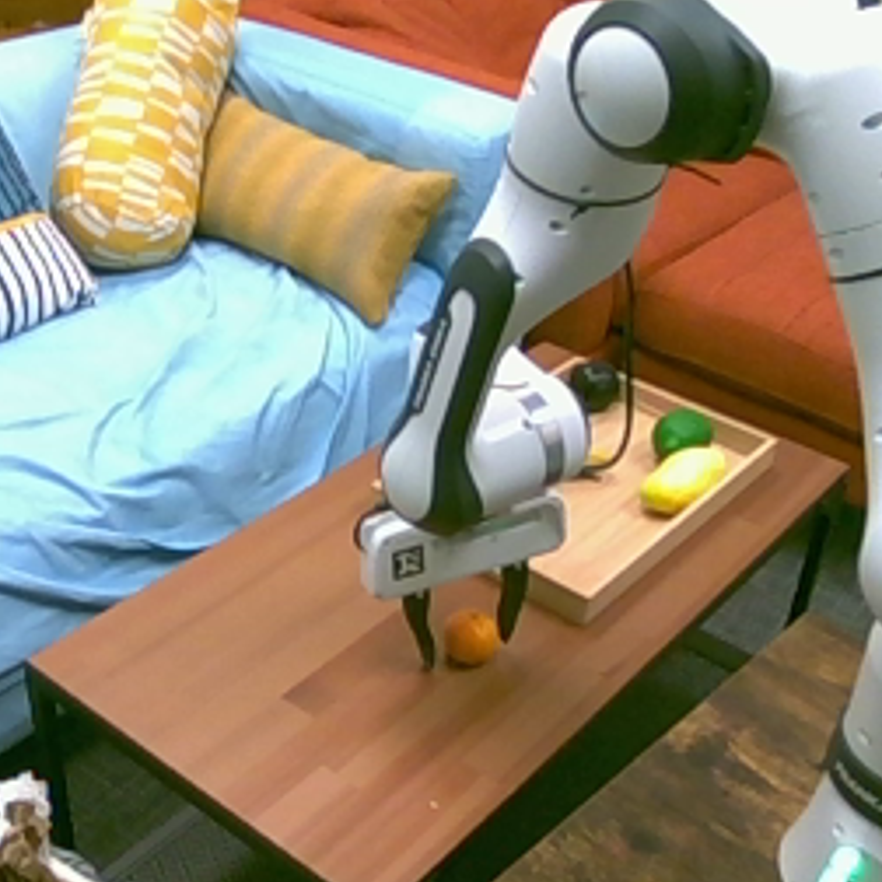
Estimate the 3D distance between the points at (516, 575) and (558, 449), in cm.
23.3
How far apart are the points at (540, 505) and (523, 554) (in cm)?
5.2
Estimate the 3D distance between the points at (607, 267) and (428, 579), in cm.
38.4
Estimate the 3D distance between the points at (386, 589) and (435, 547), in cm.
5.9
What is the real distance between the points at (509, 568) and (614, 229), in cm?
43.0
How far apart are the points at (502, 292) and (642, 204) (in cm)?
11.2
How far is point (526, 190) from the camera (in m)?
0.972
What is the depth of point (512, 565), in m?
1.312
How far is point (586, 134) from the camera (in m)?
0.922
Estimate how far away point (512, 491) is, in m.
1.095
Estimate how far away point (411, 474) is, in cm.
109.2
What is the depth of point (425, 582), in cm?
127.7
